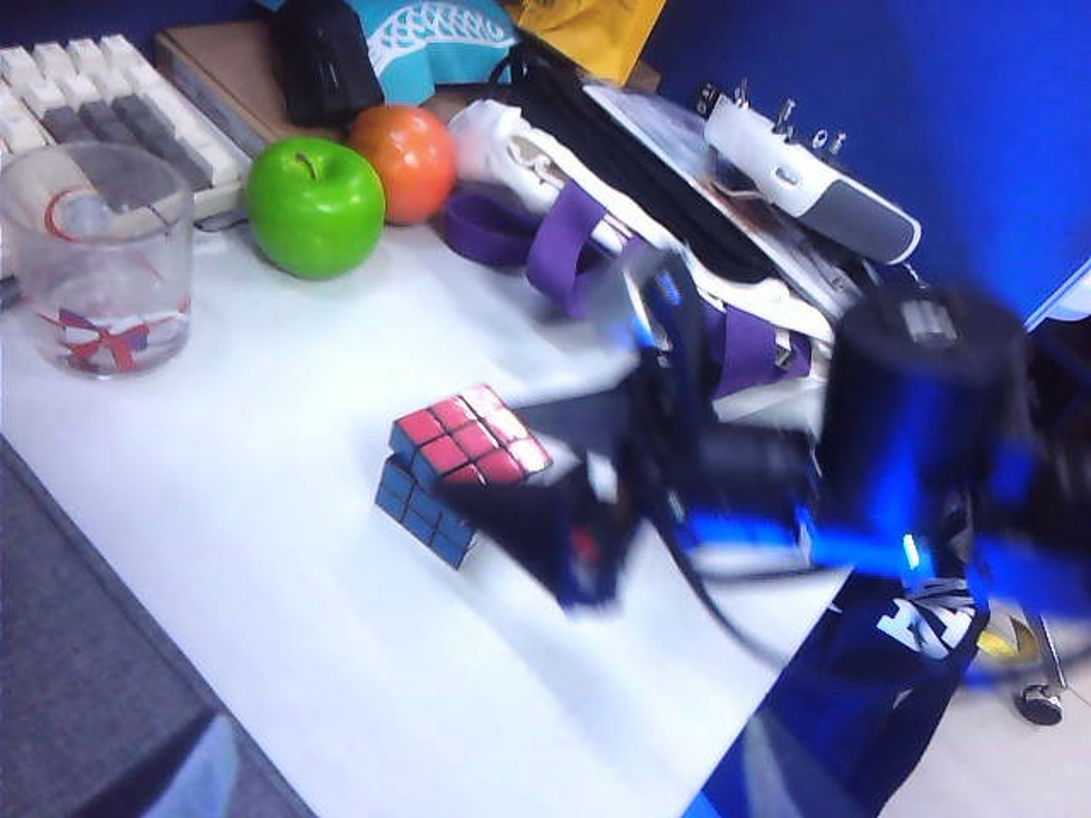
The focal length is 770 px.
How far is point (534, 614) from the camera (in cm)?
38.6
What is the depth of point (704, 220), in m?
0.56
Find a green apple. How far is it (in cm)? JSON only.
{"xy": [316, 203], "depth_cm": 44.0}
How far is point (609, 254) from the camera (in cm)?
51.2
